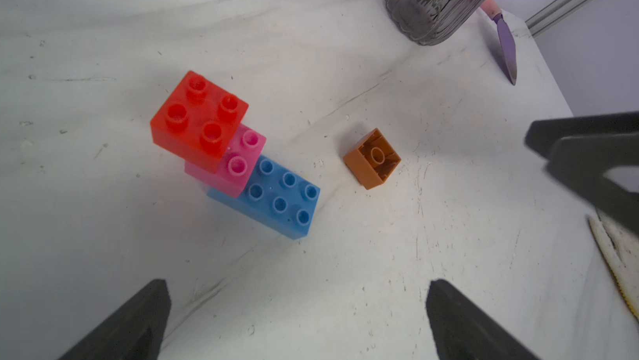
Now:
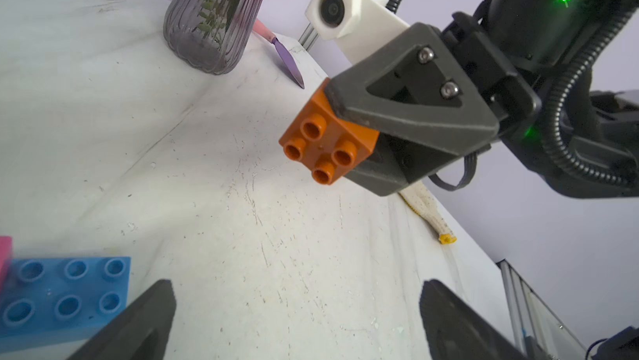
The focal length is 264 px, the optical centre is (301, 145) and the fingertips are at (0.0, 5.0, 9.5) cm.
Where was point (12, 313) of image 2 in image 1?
[252, 190]
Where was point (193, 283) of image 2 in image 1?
[352, 235]
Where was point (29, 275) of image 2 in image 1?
[264, 169]
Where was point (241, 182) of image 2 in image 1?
[415, 165]
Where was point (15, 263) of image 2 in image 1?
[260, 156]
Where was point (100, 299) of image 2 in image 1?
[298, 211]
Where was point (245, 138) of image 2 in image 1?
[431, 121]
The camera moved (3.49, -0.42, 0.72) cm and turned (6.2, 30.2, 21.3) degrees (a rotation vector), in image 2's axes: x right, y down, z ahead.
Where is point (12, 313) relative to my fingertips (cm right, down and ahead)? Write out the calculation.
Match in image 1: (252, 190)
Lens distortion: small
Without the rotation = (252, 190) rotated by (-6.2, -30.2, -21.3) degrees = (109, 287)
Shift in x = 109 - 12 = 97 px
Pixels from centre = 109 - 301 = -192 px
Depth = (focal length × move right - pixels from centre × move ahead) / shift = (264 × 3.49 - (-192) × 0.72) / 97 = (921.36 - (-138.24)) / 97 = 1059.6 / 97 = 10.9 cm
Right of the camera ≈ -12.0 cm
Down from the camera ≈ 6.5 cm
From the fingertips = (right, down, depth) - fingertips = (-12.0, 6.5, 10.9) - (0.0, 5.0, 9.5) = (-12.0, 1.5, 1.4) cm
Between the fingers? no
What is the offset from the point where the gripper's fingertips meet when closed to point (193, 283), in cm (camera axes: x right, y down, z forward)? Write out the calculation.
Match in image 1: (352, 235)
Lens distortion: small
Without the rotation = (352, 235) rotated by (-6.2, -30.2, -21.3) degrees = (249, 269)
Shift in x = 249 - 193 = 56 px
Pixels from centre = 249 - 301 = -52 px
Depth = (focal length × move right - pixels from centre × move ahead) / shift = (264 × 3.49 - (-52) × 0.72) / 56 = (921.36 - (-37.44)) / 56 = 958.8 / 56 = 17.1 cm
Right of the camera ≈ -7.0 cm
Down from the camera ≈ 8.4 cm
From the fingertips = (right, down, depth) - fingertips = (-7.0, 8.4, 17.1) - (0.0, 5.0, 9.5) = (-7.0, 3.4, 7.6) cm
Between the fingers? no
